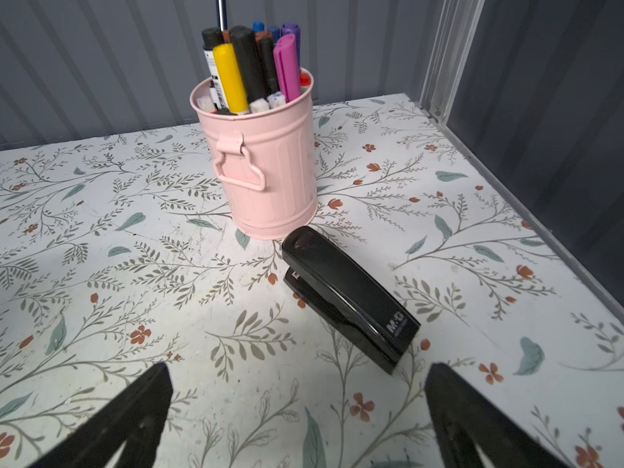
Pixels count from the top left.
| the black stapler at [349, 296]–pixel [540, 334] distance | 135 mm |
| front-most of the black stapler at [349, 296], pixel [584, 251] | The black stapler at [349, 296] |
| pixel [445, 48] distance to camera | 379 mm |
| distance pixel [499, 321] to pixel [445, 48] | 364 mm |
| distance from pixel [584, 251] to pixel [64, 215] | 534 mm |
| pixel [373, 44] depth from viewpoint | 376 mm |
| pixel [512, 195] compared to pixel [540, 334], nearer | Pixel [540, 334] |
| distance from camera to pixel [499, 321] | 189 mm |
